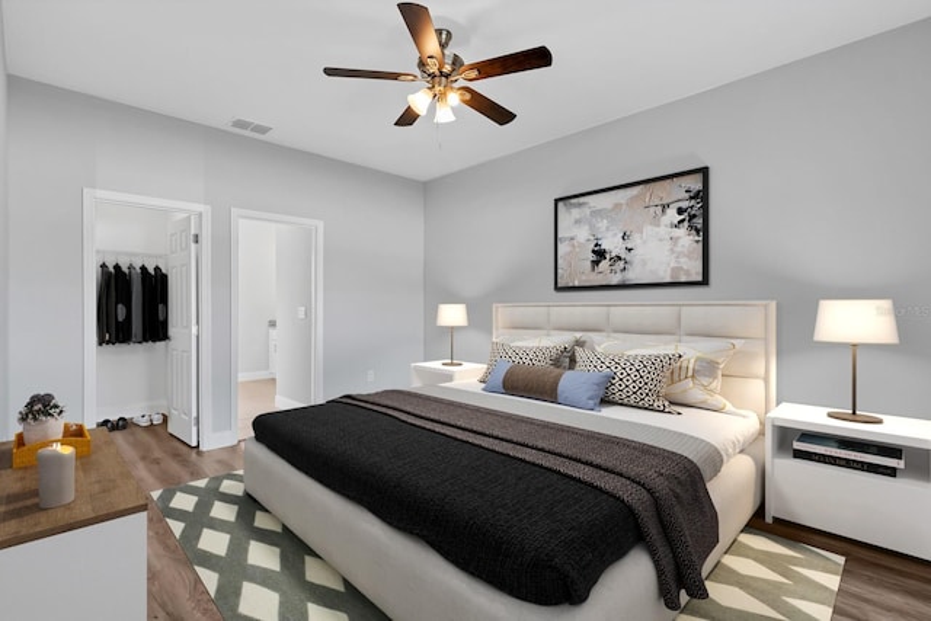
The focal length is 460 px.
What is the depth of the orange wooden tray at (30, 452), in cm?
160.7
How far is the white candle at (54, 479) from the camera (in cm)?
122.9
